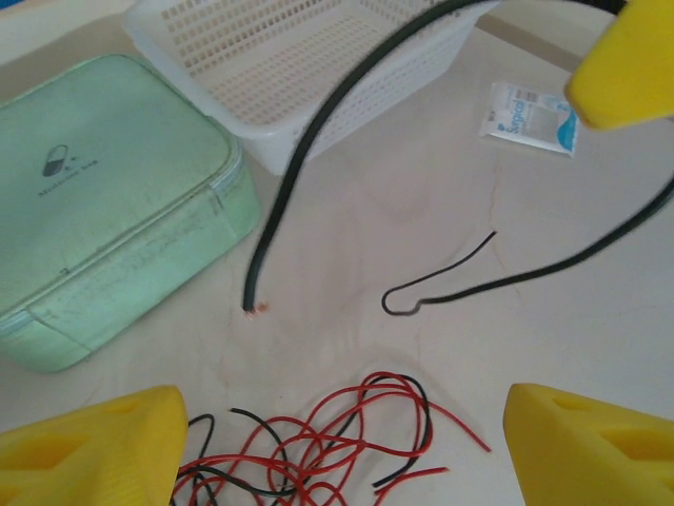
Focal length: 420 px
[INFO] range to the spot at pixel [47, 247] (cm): 30.3
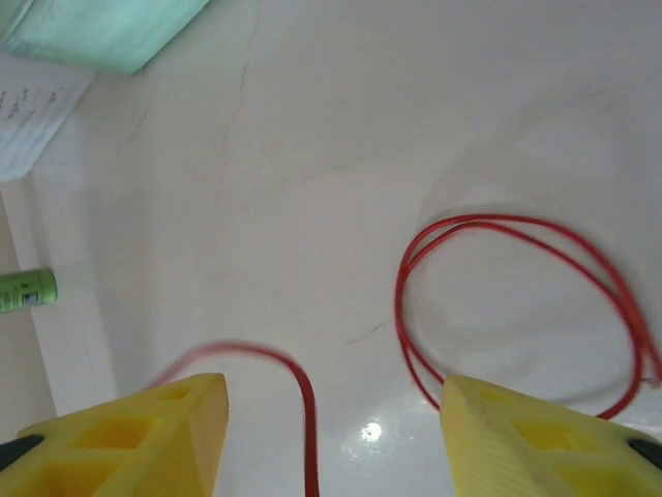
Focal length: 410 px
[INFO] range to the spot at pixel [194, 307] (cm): 33.7
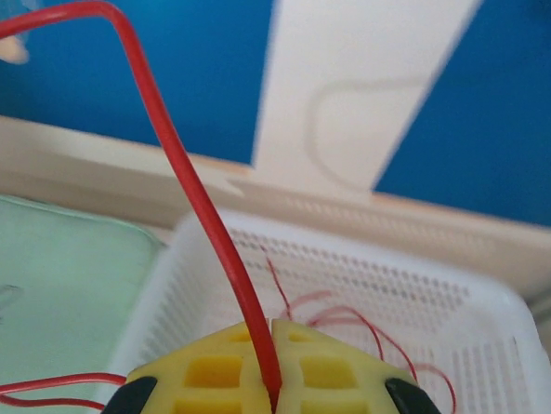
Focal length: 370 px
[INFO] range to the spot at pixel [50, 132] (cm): 37.5
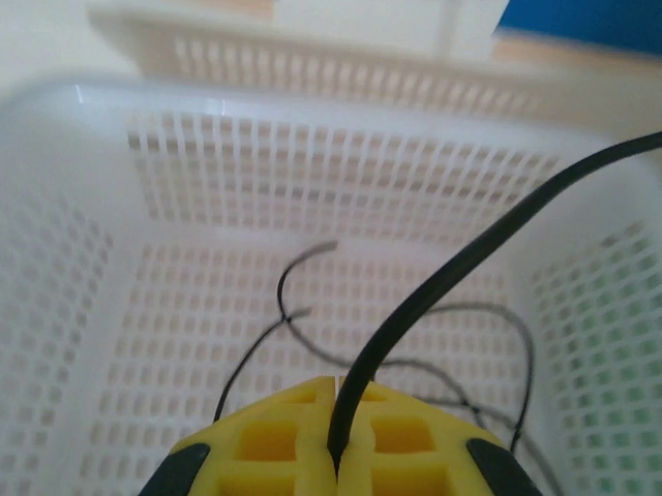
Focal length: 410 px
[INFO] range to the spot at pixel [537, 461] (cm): 23.1
